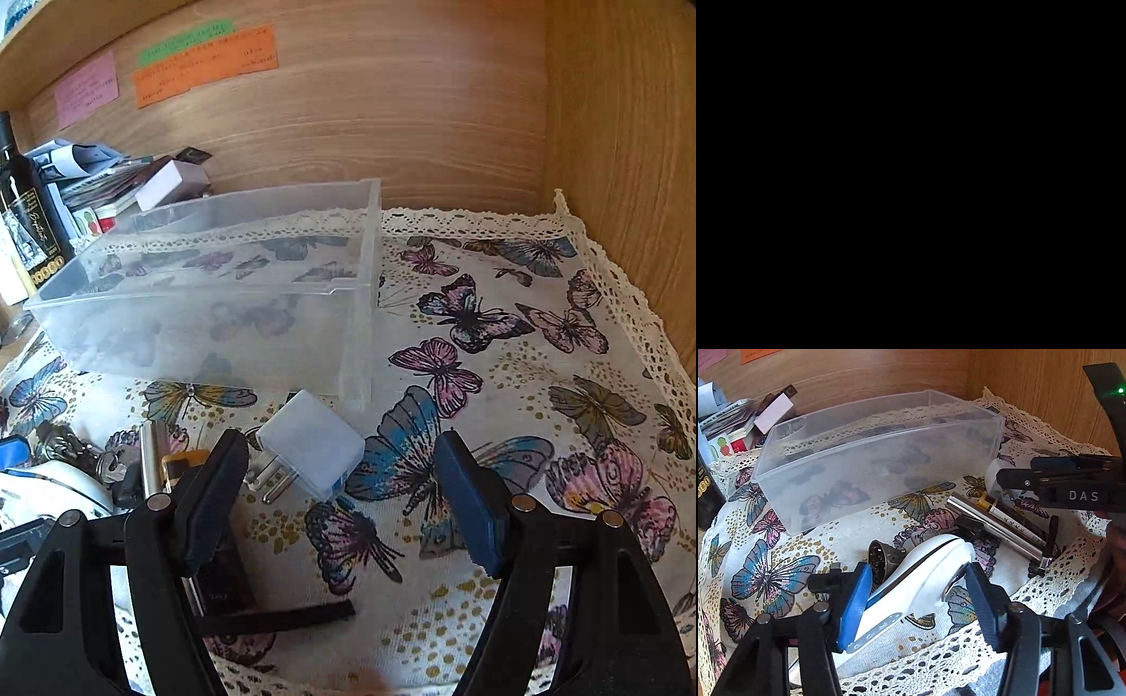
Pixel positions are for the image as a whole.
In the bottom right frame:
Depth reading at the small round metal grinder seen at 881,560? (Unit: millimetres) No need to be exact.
141
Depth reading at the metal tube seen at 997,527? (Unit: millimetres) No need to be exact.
159
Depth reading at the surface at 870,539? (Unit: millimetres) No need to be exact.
178
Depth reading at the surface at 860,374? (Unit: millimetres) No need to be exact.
338
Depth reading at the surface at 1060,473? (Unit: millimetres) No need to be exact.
119
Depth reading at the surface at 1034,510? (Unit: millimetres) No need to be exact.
197
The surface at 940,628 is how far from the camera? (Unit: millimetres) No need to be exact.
123
